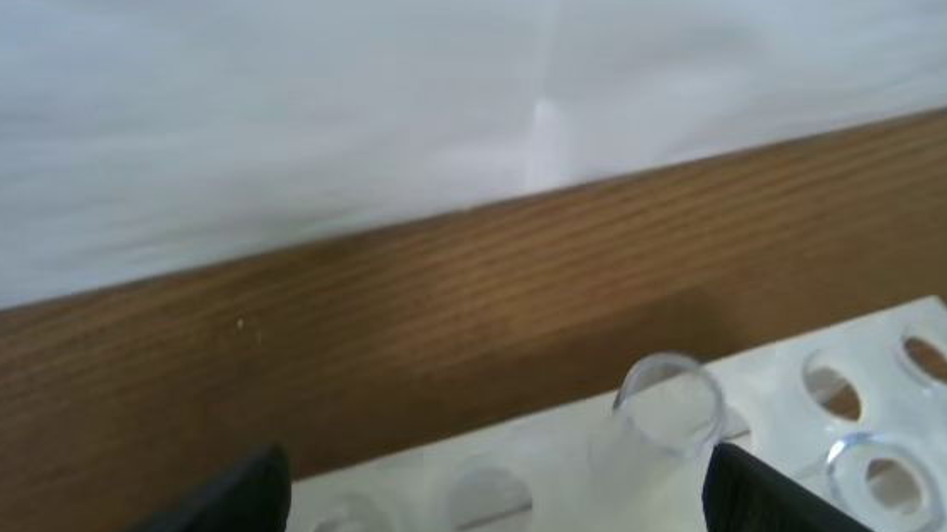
Side of the white perforated plastic rack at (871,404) with respect to the end effector: left or right?
=> That's right.
By how much should the gripper move forward to bring its tips level with the white perforated plastic rack? Roughly is fine.
=> About 4 centimeters, forward only.
